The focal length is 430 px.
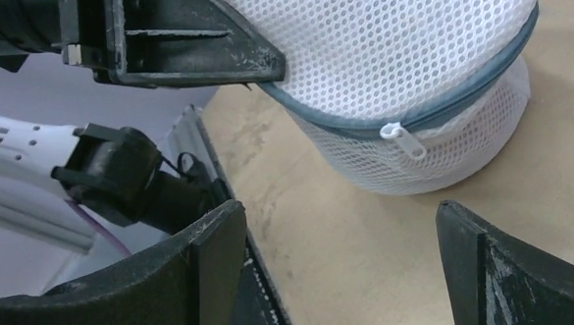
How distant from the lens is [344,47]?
0.201m

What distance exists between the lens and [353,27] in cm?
19.8

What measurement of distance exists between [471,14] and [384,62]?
0.140ft

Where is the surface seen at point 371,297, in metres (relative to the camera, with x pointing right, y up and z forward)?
(0.058, -0.093, 0.286)

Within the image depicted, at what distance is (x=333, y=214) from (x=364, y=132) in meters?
0.170

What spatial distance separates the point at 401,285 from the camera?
272 millimetres

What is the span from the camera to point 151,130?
773 mm

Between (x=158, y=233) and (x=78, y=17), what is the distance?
430 millimetres

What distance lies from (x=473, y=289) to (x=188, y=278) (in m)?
0.070

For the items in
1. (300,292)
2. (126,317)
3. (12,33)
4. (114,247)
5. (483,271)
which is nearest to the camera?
(126,317)

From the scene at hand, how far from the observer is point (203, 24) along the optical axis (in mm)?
223

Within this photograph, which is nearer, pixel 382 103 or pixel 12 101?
pixel 382 103

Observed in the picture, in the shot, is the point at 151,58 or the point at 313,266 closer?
the point at 151,58

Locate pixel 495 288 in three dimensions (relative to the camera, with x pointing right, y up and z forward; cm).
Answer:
(4.6, -2.8, 8.8)

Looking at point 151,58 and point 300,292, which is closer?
point 151,58

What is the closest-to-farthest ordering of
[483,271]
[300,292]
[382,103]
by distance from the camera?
1. [483,271]
2. [382,103]
3. [300,292]

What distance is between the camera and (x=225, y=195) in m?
0.516

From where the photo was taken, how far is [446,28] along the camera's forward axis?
178mm

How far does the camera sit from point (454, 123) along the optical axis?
19.1cm

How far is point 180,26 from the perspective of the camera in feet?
0.741

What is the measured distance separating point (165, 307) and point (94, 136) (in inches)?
15.75

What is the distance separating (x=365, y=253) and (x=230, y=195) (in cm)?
24.7

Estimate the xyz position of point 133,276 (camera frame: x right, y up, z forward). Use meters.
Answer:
(-0.029, -0.022, 0.086)
